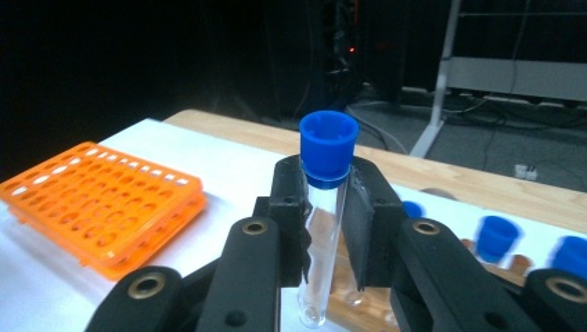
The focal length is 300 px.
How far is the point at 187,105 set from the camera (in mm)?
1524

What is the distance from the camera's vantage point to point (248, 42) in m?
1.466

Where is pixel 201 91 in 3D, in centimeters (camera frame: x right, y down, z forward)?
(-47.7, -39.1, 157.5)

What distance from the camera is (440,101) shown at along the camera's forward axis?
153.4 centimetres

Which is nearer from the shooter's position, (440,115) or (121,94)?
(121,94)

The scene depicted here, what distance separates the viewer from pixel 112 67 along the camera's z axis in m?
1.156

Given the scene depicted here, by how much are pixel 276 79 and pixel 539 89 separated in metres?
1.206

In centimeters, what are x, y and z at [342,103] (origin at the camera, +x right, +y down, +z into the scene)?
(32.1, -40.4, 191.8)

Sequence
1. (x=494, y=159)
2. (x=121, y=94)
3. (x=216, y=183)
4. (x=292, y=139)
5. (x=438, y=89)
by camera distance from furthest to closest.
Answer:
(x=438, y=89)
(x=494, y=159)
(x=121, y=94)
(x=292, y=139)
(x=216, y=183)

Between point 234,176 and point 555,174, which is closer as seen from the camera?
point 234,176

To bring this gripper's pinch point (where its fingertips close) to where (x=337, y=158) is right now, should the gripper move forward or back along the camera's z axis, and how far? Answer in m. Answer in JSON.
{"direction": "back", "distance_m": 0.041}

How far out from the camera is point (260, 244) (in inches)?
2.55

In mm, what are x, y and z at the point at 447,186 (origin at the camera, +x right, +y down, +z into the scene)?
(199, 25, 382)

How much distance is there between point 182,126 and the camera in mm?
606

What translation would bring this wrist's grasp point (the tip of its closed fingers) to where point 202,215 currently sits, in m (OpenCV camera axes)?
(-0.115, 0.050, 0.244)

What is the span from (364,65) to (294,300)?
2.003 meters

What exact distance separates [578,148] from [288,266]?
184.7 centimetres

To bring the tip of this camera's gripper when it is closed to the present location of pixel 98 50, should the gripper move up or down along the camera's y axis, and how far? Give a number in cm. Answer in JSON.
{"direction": "up", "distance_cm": 43.5}

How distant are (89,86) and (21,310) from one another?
104.8 cm

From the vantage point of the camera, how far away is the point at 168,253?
1.025ft

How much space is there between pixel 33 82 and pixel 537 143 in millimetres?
2073

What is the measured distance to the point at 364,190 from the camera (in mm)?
82

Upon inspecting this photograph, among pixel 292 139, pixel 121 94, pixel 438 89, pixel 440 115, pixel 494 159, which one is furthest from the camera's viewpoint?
pixel 440 115

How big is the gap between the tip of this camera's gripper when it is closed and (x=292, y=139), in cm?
41.2

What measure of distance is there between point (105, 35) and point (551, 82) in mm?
1818

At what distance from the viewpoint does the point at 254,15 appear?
1380mm

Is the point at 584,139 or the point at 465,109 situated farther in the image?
the point at 465,109
